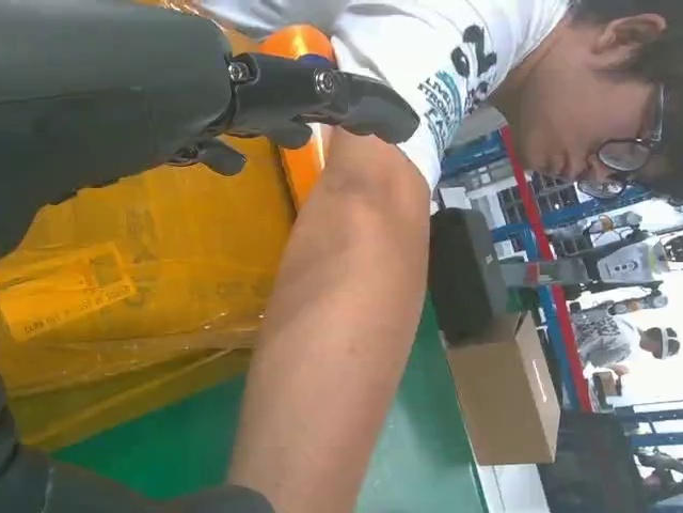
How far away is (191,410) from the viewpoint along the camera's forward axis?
0.979 feet

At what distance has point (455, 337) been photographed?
81.7 centimetres

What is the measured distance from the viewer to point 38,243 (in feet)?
0.742

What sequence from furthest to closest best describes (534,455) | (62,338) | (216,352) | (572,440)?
(572,440)
(534,455)
(216,352)
(62,338)

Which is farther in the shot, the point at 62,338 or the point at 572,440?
the point at 572,440

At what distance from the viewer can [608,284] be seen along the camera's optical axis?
2842 millimetres

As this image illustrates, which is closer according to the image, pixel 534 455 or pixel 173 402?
pixel 173 402

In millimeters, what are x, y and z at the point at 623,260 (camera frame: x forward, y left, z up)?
(2778, -1668, -22)

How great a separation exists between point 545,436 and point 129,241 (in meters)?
0.723

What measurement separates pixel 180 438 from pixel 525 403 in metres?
0.631

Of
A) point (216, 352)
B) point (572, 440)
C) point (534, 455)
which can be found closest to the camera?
point (216, 352)

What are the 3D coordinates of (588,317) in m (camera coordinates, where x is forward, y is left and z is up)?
(2.981, -1.571, -0.392)

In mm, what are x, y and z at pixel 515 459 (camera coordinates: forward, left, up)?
(762, -287, -334)

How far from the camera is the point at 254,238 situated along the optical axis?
1.303 ft

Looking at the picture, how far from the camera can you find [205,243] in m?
0.338

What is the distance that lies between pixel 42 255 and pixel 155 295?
72mm

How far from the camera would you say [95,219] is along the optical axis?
259mm

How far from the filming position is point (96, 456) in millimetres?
235

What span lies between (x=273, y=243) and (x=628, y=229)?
118.75 inches

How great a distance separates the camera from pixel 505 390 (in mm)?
767

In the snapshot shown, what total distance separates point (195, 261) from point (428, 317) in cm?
52.9

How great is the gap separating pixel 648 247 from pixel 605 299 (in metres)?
0.415
